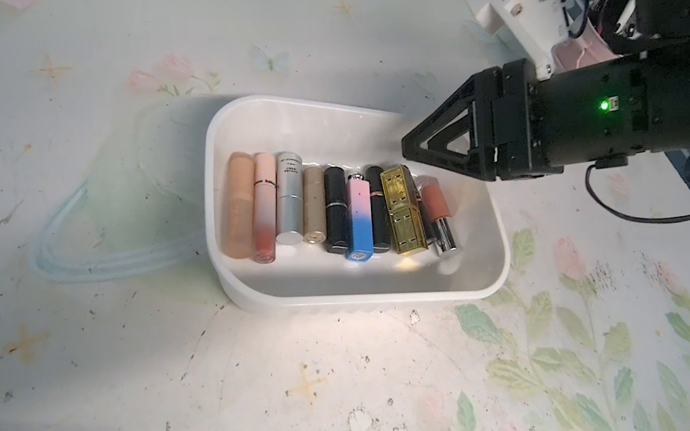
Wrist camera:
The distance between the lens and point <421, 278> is 0.369 m.
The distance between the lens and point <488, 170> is 0.272 m.
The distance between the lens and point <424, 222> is 0.355 m.
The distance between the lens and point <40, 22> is 0.368 m.
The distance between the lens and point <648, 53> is 0.226 m.
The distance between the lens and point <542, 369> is 0.378 m.
